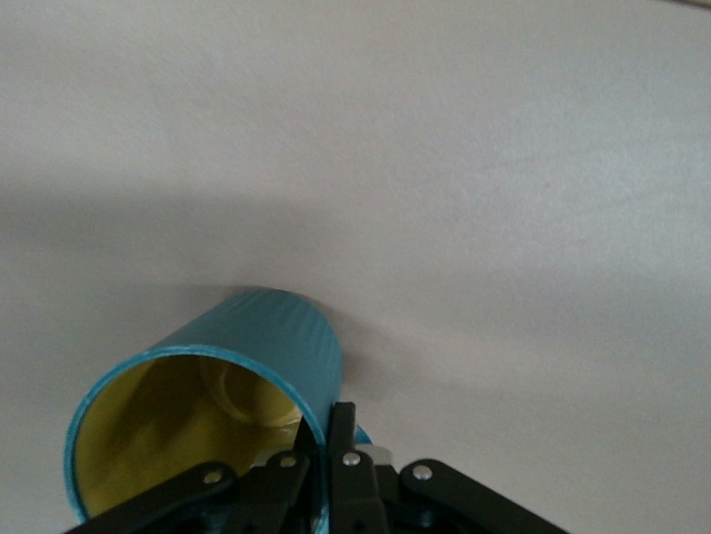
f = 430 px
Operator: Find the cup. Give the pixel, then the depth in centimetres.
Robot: (267, 345), 14 centimeters
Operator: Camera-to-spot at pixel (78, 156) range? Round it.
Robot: About 21 centimeters
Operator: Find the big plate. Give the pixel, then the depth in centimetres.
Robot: I can't tell, because I don't see any big plate.
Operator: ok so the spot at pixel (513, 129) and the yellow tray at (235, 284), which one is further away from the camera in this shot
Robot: I can't answer that: there isn't a yellow tray in the photo.
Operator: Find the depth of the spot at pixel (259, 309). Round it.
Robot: About 18 centimeters
